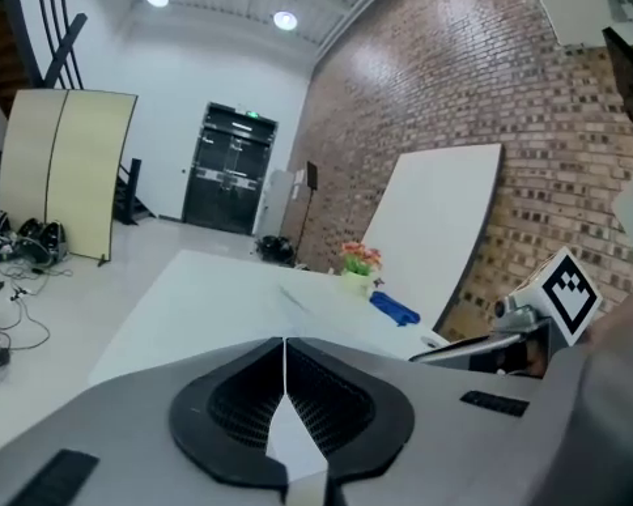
Depth estimate for the surface at (314,185), please. Measure in meters.
Answer: Roughly 2.87 metres.
I want to know how far the surface at (364,160) is from the camera. Measure in meters.
Answer: Roughly 2.24 metres.
Which is farther from the spot the photo was taken from, the surface at (335,250) or the surface at (234,249)?
Answer: The surface at (234,249).
How much distance separates the camera from the surface at (156,81)? Measure in meters.
Answer: Roughly 2.87 metres.
Between the surface at (234,249) and the surface at (364,160), how far is it? Measure in meters.
Answer: Roughly 2.90 metres.
Depth to the surface at (318,96), please. Measure in meters.
Answer: Roughly 3.86 metres.
